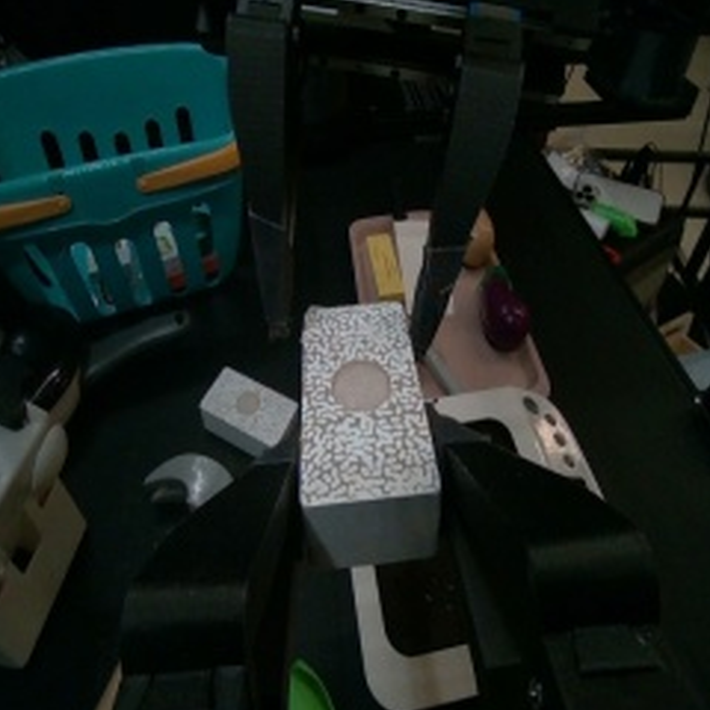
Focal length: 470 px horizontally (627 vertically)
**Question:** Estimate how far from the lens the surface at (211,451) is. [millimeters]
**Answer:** 399 millimeters

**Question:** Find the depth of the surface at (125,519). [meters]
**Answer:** 0.362 meters

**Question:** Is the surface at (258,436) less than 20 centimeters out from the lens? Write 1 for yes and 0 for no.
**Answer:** 0

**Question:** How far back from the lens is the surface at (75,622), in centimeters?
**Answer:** 31.8 centimeters

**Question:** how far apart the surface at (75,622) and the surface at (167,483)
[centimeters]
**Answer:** 9.0 centimeters

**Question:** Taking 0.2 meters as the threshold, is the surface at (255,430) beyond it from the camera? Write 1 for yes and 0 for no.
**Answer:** 1

